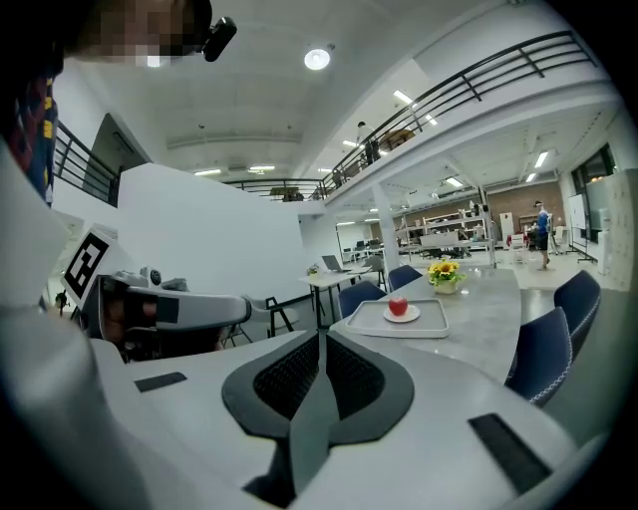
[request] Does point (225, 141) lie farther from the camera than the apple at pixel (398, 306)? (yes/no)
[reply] yes
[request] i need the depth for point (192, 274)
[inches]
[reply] 64.4 in
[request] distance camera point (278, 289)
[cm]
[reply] 280.4 cm
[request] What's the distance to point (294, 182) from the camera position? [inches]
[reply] 196.0 in
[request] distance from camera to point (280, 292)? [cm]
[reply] 283.2 cm
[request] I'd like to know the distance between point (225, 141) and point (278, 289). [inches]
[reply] 190.7 in
